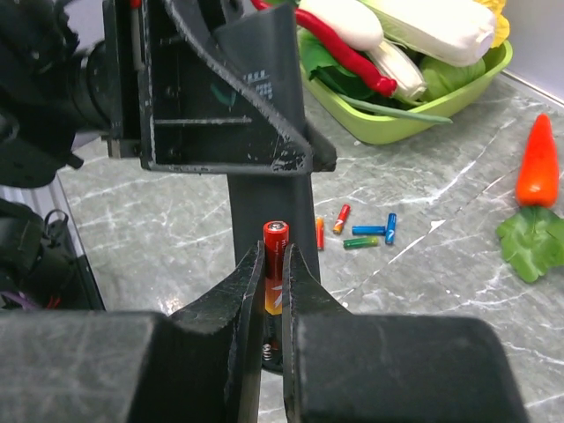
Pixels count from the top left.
depth to the point at column 527, row 71:
56.8 centimetres
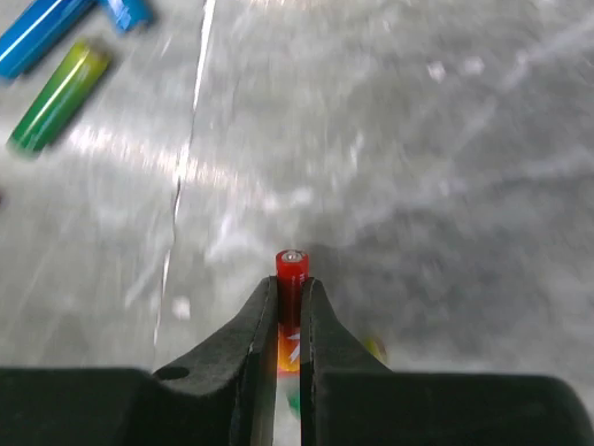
depth to the point at column 519, row 287:
15.2 centimetres
